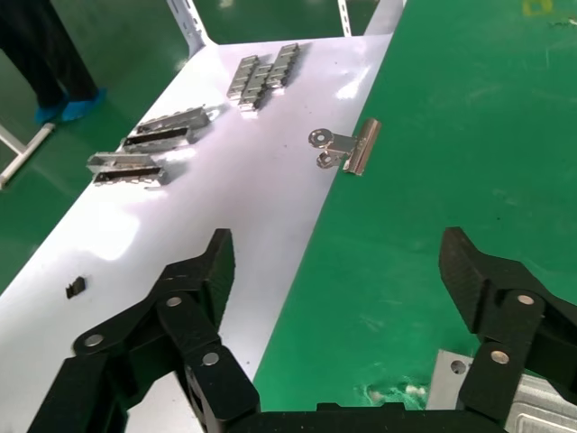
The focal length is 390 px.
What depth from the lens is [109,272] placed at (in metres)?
0.527

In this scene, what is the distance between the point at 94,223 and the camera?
0.596 m

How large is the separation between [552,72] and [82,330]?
1.943 ft

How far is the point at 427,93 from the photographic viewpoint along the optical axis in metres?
0.400

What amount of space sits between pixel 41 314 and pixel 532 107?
24.26 inches

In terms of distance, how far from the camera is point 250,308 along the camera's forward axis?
42.9 centimetres

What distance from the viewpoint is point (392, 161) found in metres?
0.357

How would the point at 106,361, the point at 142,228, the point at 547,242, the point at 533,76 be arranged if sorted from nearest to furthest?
the point at 106,361
the point at 547,242
the point at 533,76
the point at 142,228

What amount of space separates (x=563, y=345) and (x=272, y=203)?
16.88 inches

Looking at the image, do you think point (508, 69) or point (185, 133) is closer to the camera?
point (508, 69)

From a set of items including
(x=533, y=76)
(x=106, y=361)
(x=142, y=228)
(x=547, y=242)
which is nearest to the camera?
(x=106, y=361)

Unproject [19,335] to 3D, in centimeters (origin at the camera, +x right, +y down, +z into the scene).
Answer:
(-34.2, 15.2, 51.3)

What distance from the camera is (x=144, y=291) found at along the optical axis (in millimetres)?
489

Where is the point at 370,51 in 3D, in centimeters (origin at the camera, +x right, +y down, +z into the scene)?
(14.0, -27.8, 65.7)

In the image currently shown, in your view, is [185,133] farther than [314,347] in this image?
Yes

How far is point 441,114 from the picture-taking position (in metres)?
0.377

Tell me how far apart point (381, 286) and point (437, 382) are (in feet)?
0.253

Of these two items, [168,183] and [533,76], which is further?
[168,183]

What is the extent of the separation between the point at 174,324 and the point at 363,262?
21.6 centimetres

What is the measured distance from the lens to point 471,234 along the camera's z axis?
290mm

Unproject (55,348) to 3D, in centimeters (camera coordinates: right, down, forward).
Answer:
(-28.0, 15.9, 48.2)

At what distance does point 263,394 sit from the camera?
262 millimetres

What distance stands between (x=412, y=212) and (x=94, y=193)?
1.716 ft
